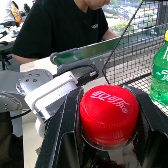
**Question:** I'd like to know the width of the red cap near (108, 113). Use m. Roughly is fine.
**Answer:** Approx. 0.03 metres.

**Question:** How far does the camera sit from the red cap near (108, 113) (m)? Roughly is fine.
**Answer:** Approx. 0.07 metres.

